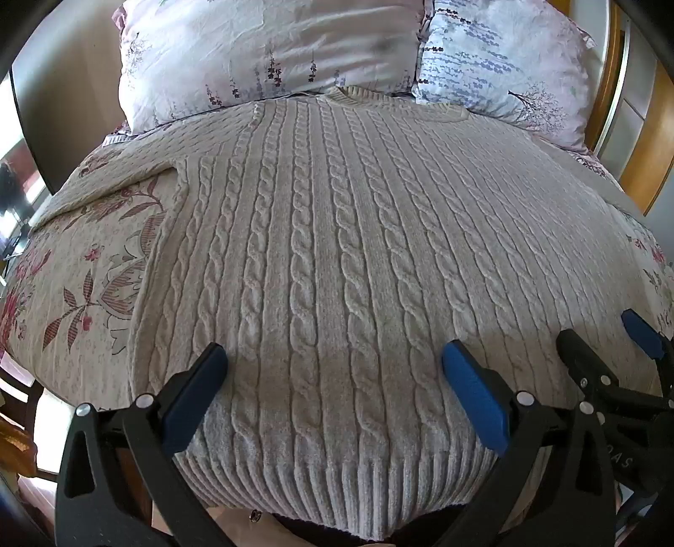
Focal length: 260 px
Input: How far do you reckon the spot at pixel (454, 251) is from the spot at pixel (379, 146) in centimetres? Round it. Spell it out.
Output: thirteen centimetres
Input: Can you measure the spot at pixel (530, 370) to the spot at pixel (325, 449) in centimetres? Round it. Spell it out.
Output: eleven centimetres
Input: Give me the range from the camera to the spot at pixel (454, 251). Answer in centimetres. Round it. Spell it out.
Output: fourteen centimetres
Input: How far is the spot at pixel (379, 146) from me, looking through this camera in centimetres? Round it. Spell it out.
Output: twenty-two centimetres
Input: The spot at pixel (437, 230) vs the spot at pixel (168, 304): how much deeper into the scene is the first in centimetres? Round it. Spell it out.
Output: three centimetres
Input: The spot at pixel (530, 370) is how far from the camera in centimetres? Round it. Spell it out.
Output: ten centimetres
